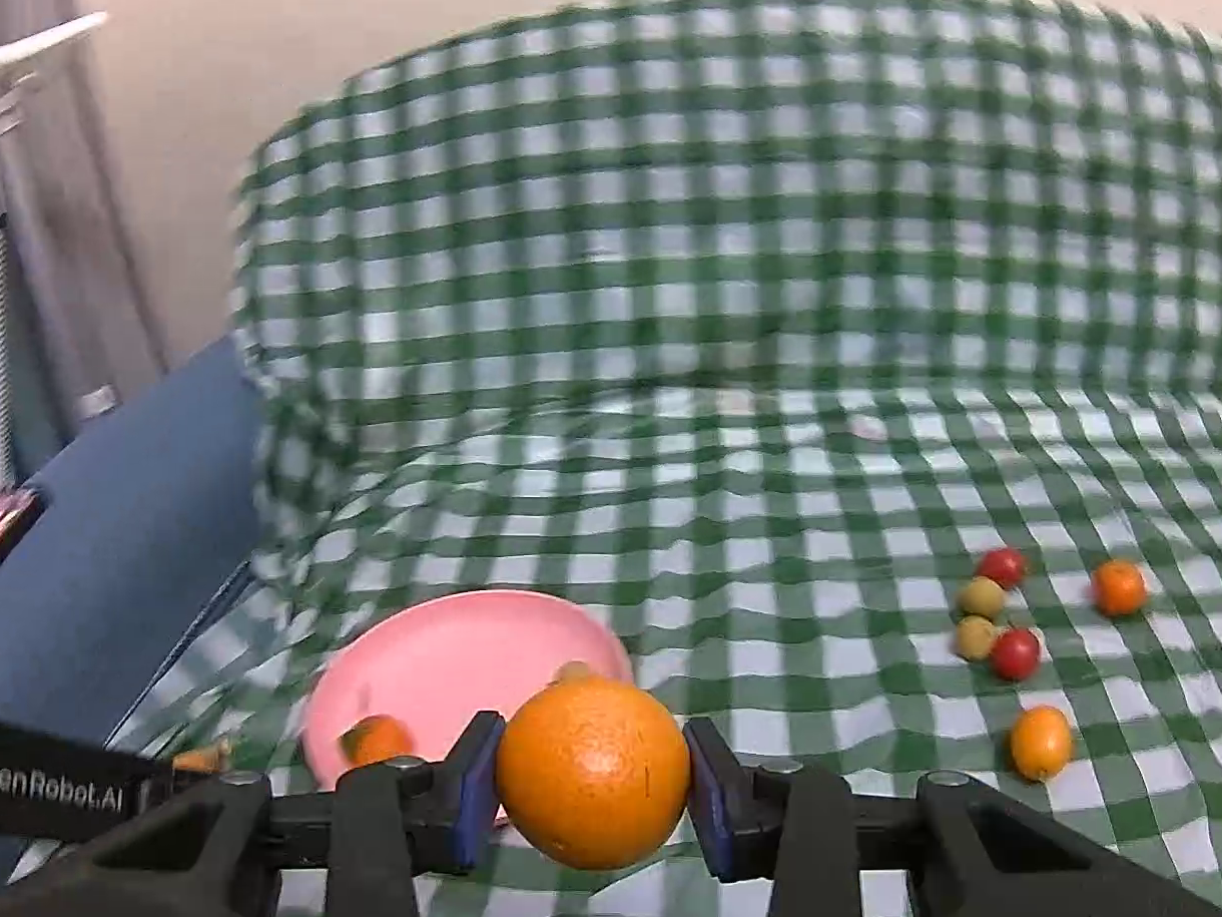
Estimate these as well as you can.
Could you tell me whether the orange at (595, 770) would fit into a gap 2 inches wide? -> yes
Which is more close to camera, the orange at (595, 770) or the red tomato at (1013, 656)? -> the orange
